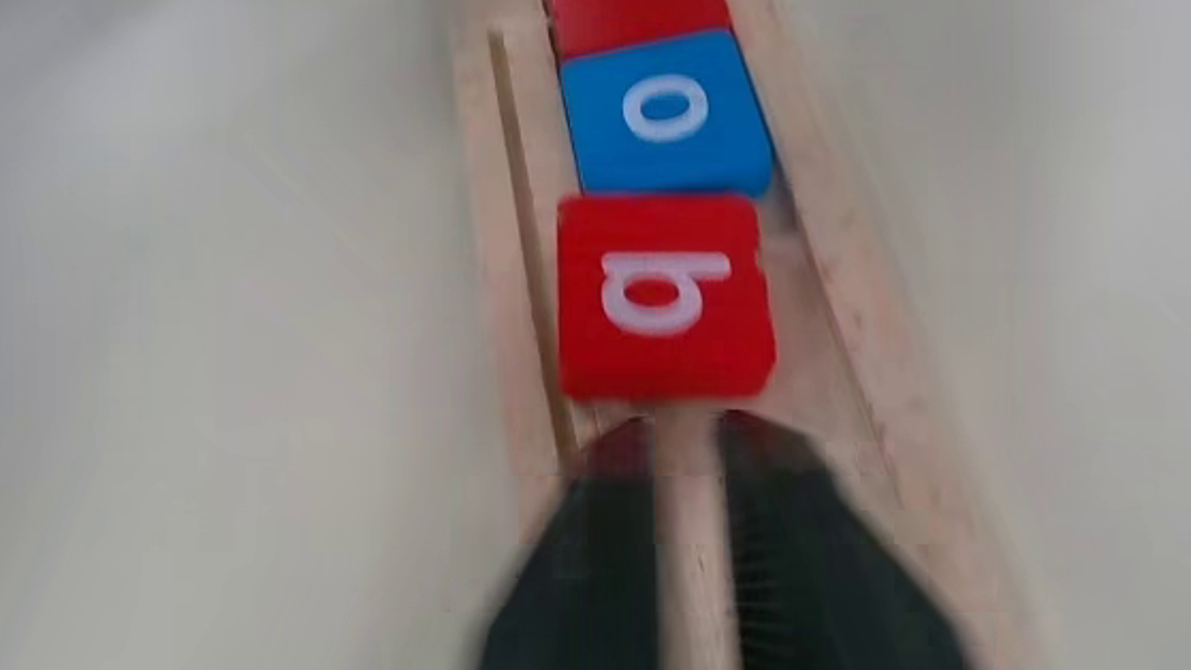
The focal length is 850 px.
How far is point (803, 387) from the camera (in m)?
0.12
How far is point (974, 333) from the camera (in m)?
0.13
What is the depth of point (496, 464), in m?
0.13
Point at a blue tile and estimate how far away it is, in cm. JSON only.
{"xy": [662, 116], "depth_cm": 13.1}
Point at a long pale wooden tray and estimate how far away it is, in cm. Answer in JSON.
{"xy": [852, 385], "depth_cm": 11.8}
